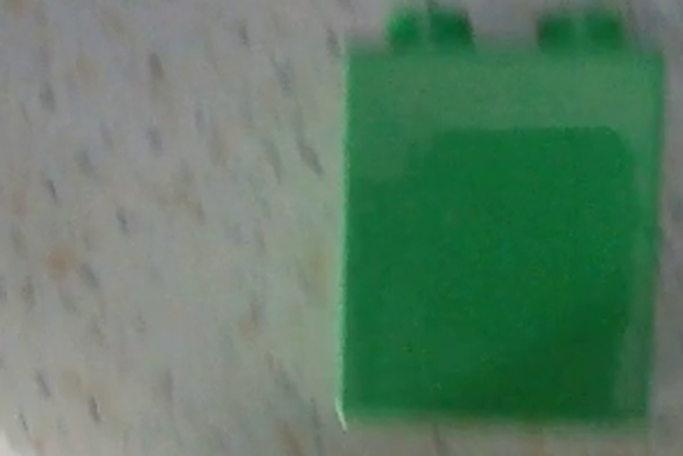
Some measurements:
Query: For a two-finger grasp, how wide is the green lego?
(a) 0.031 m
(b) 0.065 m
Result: (a)
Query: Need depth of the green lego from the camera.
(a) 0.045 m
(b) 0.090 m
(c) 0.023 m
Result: (b)
